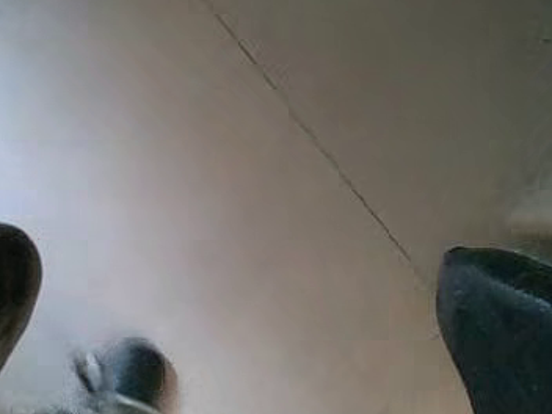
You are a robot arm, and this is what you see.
From the camera, how far is the point at <156, 320>? Roughly is fine. 65 centimeters
closer to camera: the point at <8, 300> or the point at <239, 108>? The point at <8, 300>
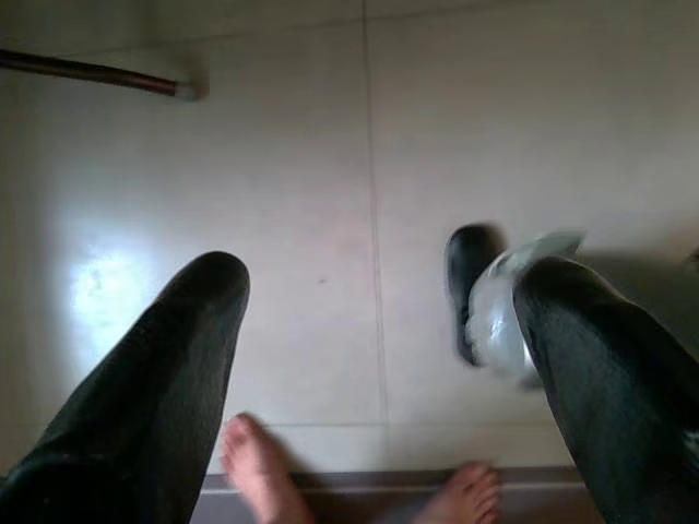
From the camera, how far is the point at <358, 61>? Roughly is fine. 61 centimeters
closer to camera: the point at <577, 454> or the point at <340, 265>? The point at <577, 454>
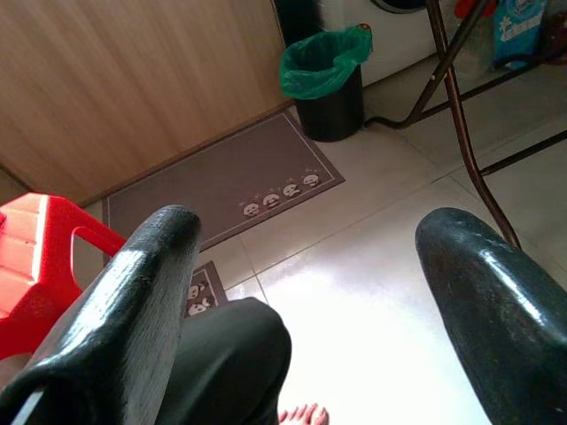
From the camera, how far is the point at <414, 173>? Roughly is fine. 101 centimeters
closer to camera: the point at <429, 92> or the point at <110, 66>? The point at <429, 92>
